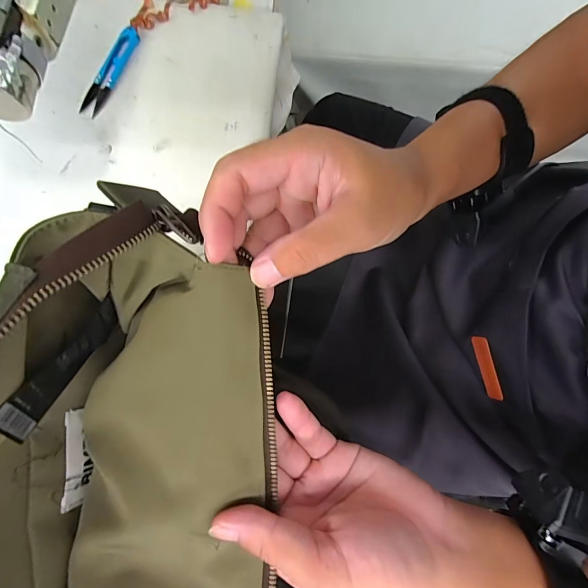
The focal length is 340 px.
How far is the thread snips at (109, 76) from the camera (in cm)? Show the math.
Edge pixels: (132, 25), (82, 113)
Real size: about 10.2 cm
Size in the image = sqrt((132 - 82)^2 + (113 - 25)^2) = 101 px
Depth = focal length * real size / size in the image = 340 * 10.2 / 101 = 34.3 cm
